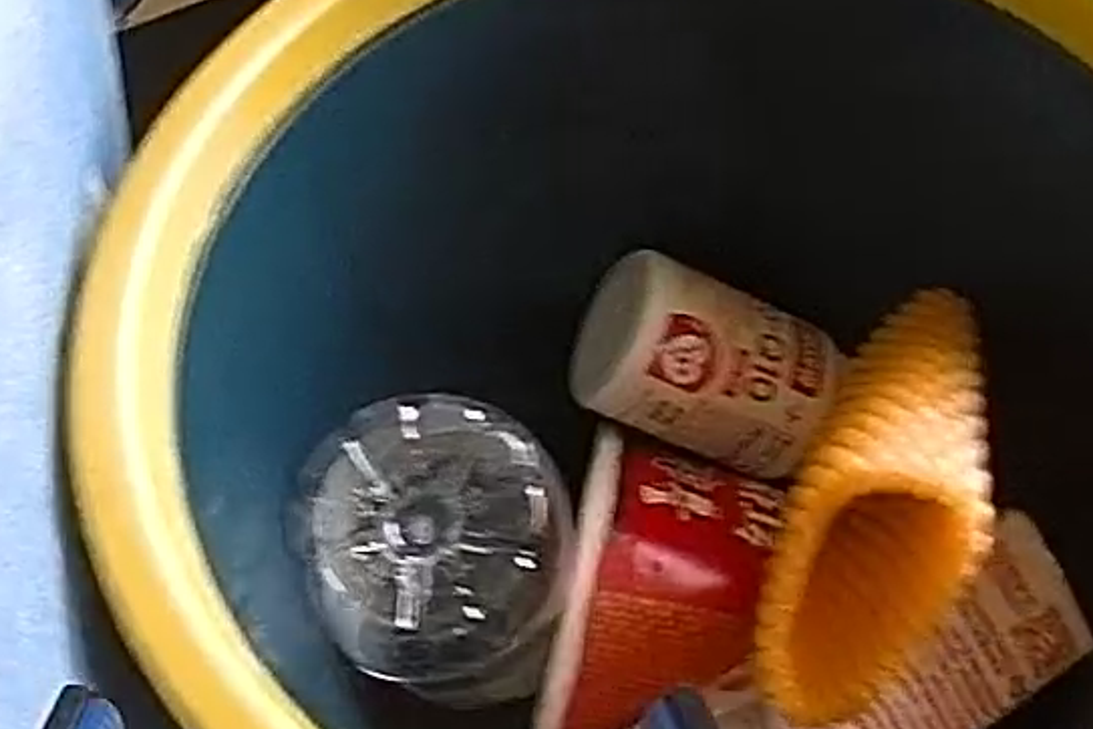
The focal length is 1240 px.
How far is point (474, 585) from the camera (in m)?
0.264
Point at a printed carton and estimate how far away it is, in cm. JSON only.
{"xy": [955, 669], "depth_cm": 24.3}
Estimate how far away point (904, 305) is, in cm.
29.6
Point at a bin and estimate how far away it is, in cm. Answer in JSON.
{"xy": [186, 222], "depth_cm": 23.0}
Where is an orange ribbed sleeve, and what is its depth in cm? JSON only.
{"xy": [884, 526], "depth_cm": 20.4}
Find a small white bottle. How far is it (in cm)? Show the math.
Pixel: (709, 363)
Opposite edges: (667, 446), (737, 290)
Size in the image = √((737 − 667)² + (446 − 290)²) = 171 px
True size ≈ 4.5 cm
Distance = focal length × true size / size in the image = 1240 × 4.5 / 171 = 32.6 cm
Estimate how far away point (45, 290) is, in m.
0.212
